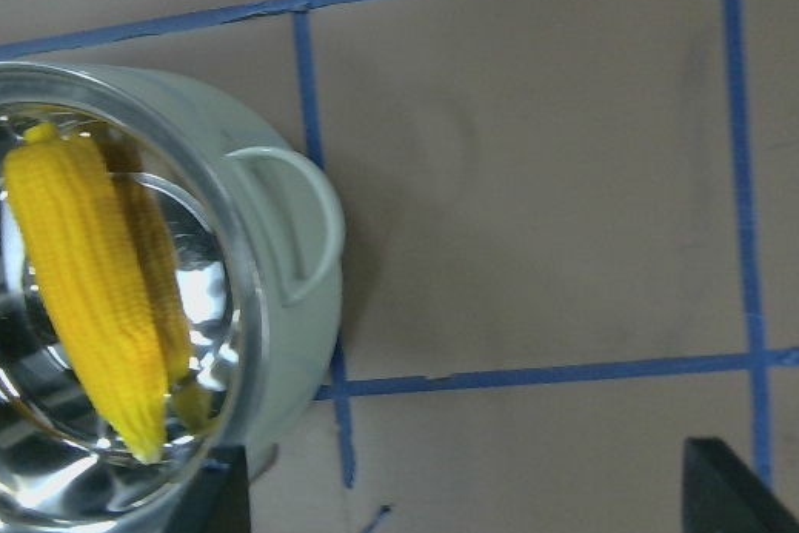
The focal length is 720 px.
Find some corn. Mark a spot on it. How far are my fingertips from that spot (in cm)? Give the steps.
Where the fingertips would meet: at (461, 459), depth ≈ 16.0 cm
Corn: at (63, 199), depth ≈ 35.8 cm
Forward = object depth - fingertip depth = 35.8 - 16.0 = 19.8 cm
Right of the fingertips ≈ -18.4 cm
Down from the fingertips ≈ -5.9 cm
Distance = √(forward² + right² + down²) = √(19.8² + (-18.4)² + (-5.9)²) = 27.7 cm
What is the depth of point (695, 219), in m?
0.402
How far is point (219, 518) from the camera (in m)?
0.125
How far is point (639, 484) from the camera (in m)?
0.420
